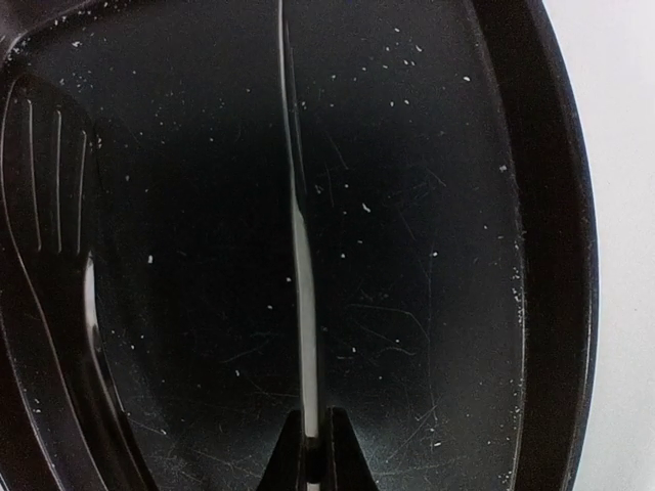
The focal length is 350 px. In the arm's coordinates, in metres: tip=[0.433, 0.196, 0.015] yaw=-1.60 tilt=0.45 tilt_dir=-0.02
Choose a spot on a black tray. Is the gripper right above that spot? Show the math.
Black tray: pixel (446, 199)
Spot straight below the gripper: (318, 402)
Offset right in the picture ≈ 0.042 m
Offset up in the picture ≈ 0.066 m
Picture right, in the arm's axes = (cos(yaw), sin(yaw)) = (cos(-1.60), sin(-1.60)) = (-0.029, -1.000)
Picture up, in the arm's axes = (-sin(yaw), cos(yaw)) = (1.000, -0.029)
Move = offset right · picture right + offset up · picture up = 0.042 · (-0.029, -1.000) + 0.066 · (1.000, -0.029) = (0.065, -0.044) m
New position = tip + move = (0.433, 0.196) + (0.065, -0.044) = (0.498, 0.152) m
Length of the move = √(0.065² + (-0.044)²) = 0.078 m
Lined up (within 0.02 m)? 0.078 ≥ 0.02, so no
